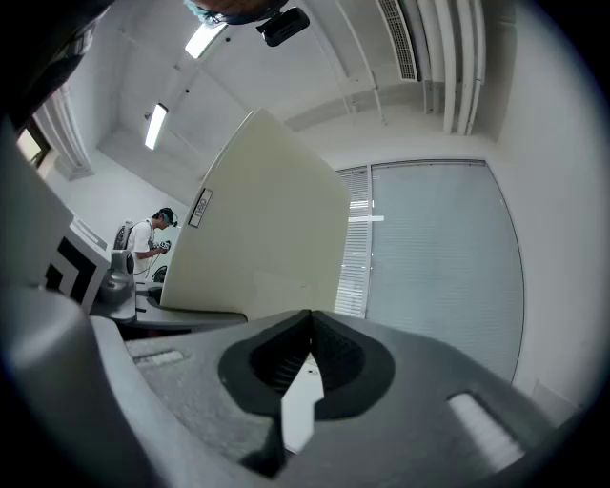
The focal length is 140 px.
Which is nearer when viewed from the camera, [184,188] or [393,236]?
[393,236]

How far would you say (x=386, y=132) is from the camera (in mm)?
1309

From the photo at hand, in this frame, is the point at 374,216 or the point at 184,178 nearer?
the point at 374,216

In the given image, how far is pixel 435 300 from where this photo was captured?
0.664 meters

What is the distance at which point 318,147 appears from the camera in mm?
1717

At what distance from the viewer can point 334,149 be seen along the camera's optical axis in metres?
1.565

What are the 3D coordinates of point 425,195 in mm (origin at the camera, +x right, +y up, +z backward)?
(932, 345, -904)

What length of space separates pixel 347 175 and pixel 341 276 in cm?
98.8

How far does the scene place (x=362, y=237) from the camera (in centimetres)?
104.1

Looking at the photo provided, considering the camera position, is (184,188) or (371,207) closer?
(371,207)

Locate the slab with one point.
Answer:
(261, 230)

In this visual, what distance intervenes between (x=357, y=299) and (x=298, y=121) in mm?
2533

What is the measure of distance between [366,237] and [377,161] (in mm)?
790

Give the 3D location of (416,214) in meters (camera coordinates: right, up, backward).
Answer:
(0.811, 0.186, -0.901)

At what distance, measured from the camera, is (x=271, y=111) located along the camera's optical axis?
1.747 m

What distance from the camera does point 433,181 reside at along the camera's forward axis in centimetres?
90.5

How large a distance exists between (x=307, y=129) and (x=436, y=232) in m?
2.329

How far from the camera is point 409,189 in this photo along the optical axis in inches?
38.87
